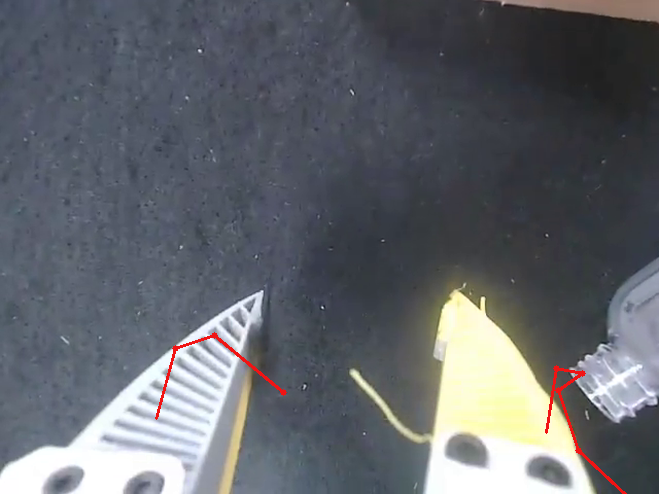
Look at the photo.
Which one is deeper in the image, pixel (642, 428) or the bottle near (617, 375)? Pixel (642, 428).
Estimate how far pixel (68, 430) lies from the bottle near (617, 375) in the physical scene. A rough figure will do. 7 inches.
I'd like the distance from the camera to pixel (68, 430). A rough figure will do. 6 inches.
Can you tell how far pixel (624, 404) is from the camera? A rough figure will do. 5 inches.
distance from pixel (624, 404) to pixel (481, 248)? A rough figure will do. 2 inches.
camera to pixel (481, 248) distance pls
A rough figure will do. 6 inches.
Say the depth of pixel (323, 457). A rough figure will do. 6 inches.
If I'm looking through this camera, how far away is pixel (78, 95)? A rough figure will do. 6 inches.
